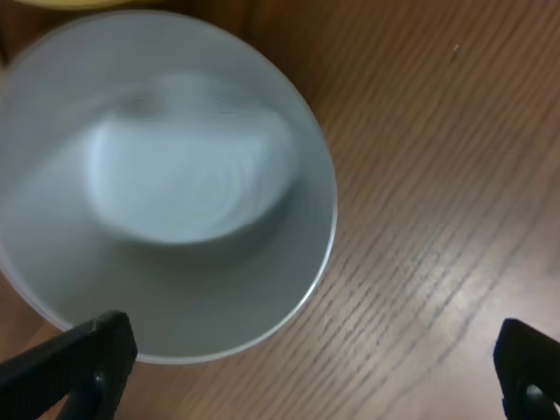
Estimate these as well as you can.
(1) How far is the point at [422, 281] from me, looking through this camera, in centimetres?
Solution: Around 18.0 cm.
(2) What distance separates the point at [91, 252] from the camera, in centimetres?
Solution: Around 17.1 cm.
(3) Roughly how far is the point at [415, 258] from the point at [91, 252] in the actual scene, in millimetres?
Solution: Around 147 mm.
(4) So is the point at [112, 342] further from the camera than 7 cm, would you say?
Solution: Yes.
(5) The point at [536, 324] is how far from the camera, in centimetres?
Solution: Around 18.1 cm.
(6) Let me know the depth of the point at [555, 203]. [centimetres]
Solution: Around 16.5 cm.
